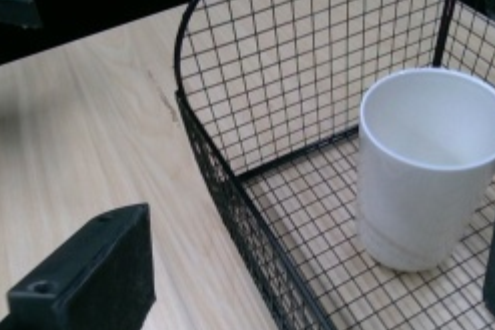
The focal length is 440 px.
the cup real width (mm) ... 63
the cup measured length (mm) ... 114
